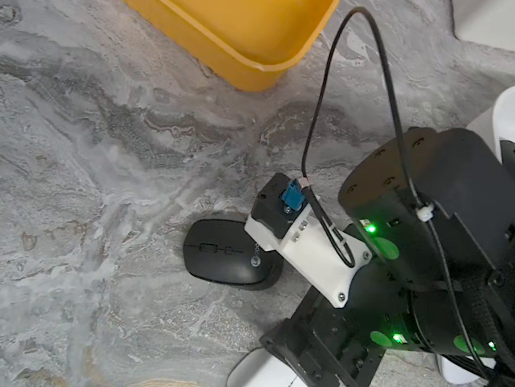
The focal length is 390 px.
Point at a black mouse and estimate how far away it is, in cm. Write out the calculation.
Position in the image: (225, 257)
Opposite edges: (227, 284), (240, 222)
Size in pixels = √((240 - 227)² + (284 - 222)²) = 63 px
Physical size ≈ 5.6 cm
Distance = focal length × physical size / size in pixels = 390 × 5.6 / 63 = 34.7 cm
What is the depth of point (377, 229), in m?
0.206
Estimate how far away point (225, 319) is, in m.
0.380
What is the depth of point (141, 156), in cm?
39.1
